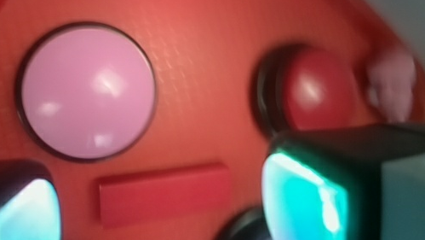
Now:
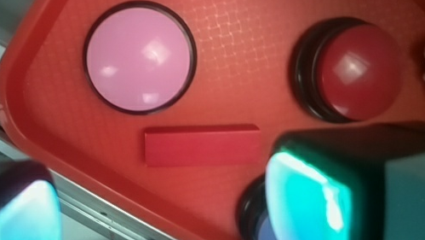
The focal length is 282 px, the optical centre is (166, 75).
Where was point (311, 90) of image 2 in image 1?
[277, 116]
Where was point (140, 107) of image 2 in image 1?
[91, 152]
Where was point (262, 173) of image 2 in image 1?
[232, 214]
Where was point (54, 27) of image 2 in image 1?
out of view
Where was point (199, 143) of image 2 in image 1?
[165, 190]
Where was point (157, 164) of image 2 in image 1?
[114, 223]
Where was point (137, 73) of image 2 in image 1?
[89, 110]
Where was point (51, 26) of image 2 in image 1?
out of view
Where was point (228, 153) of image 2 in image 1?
[198, 197]
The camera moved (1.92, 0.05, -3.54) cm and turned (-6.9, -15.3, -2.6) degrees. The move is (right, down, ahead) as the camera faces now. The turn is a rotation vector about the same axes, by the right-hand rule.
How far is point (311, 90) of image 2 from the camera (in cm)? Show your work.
In image 1: (277, 116)
Lens distortion: small
Without the rotation = (277, 116) rotated by (6.9, 15.3, 2.6) degrees = (373, 93)
Parallax in x = 373 - 311 = 62 px
Pixels from centre = 373 - 166 = 207 px
Depth = (focal length × move right - pixels from centre × move ahead) / parallax = (282 × 1.92 - 207 × (-3.54)) / 62 = (541.44 - (-732.78)) / 62 = 1274.22 / 62 = 20.6 cm
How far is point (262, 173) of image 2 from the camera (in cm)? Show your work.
In image 1: (232, 214)
Lens distortion: small
Without the rotation = (232, 214) rotated by (6.9, 15.3, 2.6) degrees = (306, 190)
Parallax in x = 306 - 262 = 44 px
Pixels from centre = 306 - 166 = 140 px
Depth = (focal length × move right - pixels from centre × move ahead) / parallax = (282 × 1.92 - 140 × (-3.54)) / 44 = (541.44 - (-495.6)) / 44 = 1037.04 / 44 = 23.6 cm
